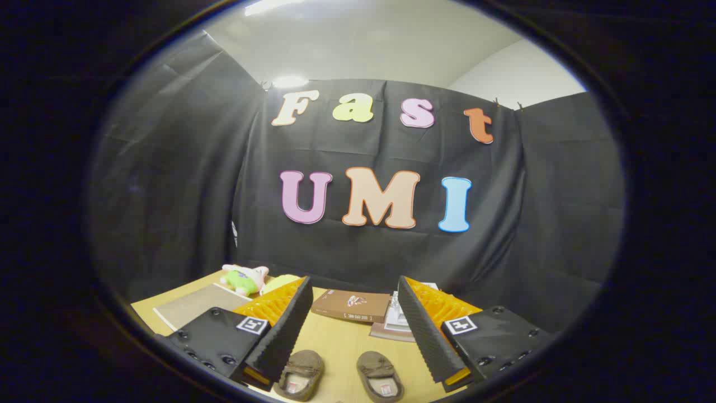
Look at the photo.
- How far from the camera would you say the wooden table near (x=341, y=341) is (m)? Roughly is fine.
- 0.40 metres
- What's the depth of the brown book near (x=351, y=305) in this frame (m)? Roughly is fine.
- 0.55 metres
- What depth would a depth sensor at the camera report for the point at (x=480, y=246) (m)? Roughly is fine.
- 0.79 metres
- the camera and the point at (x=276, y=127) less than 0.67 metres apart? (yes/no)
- no
